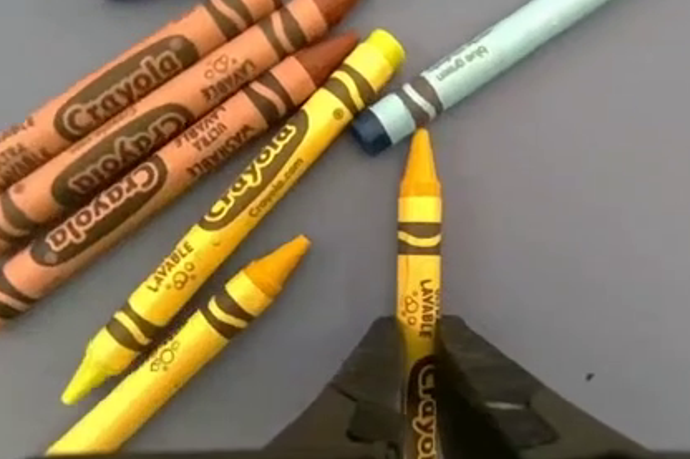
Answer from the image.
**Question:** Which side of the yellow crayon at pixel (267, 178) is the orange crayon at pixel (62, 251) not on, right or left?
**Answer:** right

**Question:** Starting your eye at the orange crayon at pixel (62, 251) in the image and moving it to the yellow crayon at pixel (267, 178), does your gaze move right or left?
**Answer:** right

